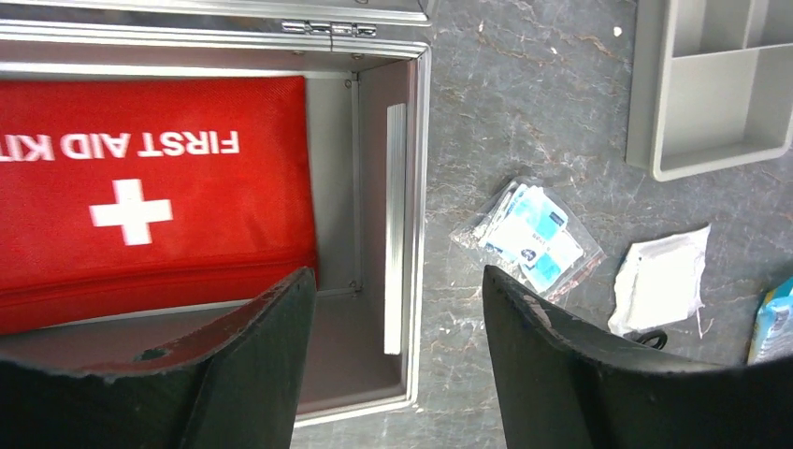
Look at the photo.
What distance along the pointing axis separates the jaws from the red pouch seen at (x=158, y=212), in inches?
2.7
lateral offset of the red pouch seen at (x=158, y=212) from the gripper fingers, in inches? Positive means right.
-5.3
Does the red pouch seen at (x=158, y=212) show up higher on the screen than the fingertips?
yes
